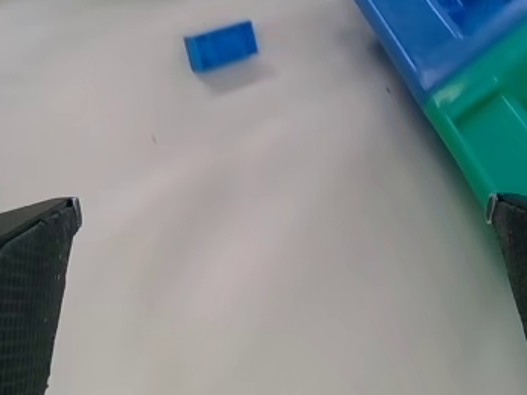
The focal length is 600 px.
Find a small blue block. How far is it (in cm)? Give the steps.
Location: (218, 48)
Edges: (189, 56), (255, 38)
Size in pixels = √((255 − 189)² + (56 − 38)²) = 68 px
Actual size ≈ 3.2 cm
Depth = focal length × actual size ÷ size in pixels = 600 × 3.2 ÷ 68 = 28.2 cm
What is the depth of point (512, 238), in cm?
9.5
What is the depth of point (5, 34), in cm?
28.3
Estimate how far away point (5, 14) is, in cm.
29.3
